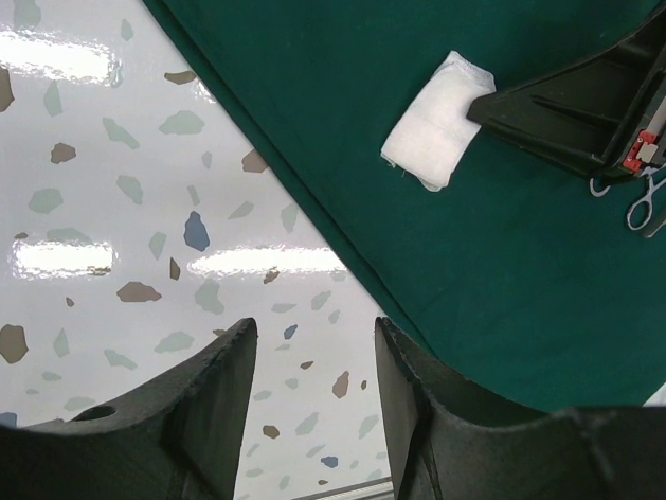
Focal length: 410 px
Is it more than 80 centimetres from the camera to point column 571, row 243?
no
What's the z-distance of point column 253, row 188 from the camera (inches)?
Somewhere near 9.0 inches.
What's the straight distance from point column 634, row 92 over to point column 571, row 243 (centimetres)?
Roughly 14.1 centimetres in a straight line.
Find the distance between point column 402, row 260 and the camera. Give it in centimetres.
Depth: 27.4 centimetres.
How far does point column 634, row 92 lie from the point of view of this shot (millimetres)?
The depth is 220 millimetres.
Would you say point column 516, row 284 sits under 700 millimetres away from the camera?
yes
